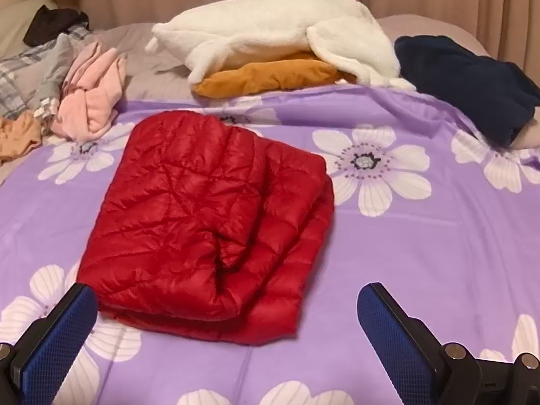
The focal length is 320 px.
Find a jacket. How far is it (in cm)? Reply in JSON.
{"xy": [211, 223], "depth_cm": 28.1}
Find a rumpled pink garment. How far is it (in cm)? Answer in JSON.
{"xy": [90, 97], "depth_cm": 64.7}
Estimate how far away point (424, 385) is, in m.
0.066
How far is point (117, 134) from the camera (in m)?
0.609
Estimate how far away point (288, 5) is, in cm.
55.6
